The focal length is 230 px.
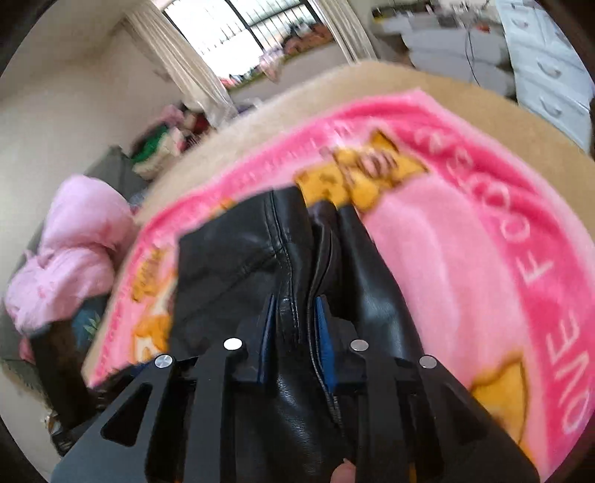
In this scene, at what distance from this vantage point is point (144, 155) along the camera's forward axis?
5.427 feet

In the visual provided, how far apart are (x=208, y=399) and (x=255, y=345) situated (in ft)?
0.104

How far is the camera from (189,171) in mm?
1088

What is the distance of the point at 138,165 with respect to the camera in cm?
171.9

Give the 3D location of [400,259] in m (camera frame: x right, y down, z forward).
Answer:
(0.104, 0.016, 0.210)

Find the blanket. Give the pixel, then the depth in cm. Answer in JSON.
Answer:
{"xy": [465, 260], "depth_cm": 16.9}

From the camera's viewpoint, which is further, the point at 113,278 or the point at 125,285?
the point at 113,278

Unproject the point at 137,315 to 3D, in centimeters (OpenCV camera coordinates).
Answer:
(-38.9, 17.6, 43.7)

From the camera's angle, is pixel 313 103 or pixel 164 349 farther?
pixel 313 103

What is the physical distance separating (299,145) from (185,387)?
0.538 m

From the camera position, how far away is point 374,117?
401mm

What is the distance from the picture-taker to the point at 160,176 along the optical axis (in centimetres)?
172.8

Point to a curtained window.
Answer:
(238, 33)

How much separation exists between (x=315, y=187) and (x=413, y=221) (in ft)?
0.608

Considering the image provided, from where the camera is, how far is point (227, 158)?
831 millimetres

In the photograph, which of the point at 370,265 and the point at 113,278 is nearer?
the point at 370,265

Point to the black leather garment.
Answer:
(238, 252)

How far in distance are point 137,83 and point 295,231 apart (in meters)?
3.286

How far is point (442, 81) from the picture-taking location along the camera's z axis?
0.426 m

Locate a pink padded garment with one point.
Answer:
(71,241)

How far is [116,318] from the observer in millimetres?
510
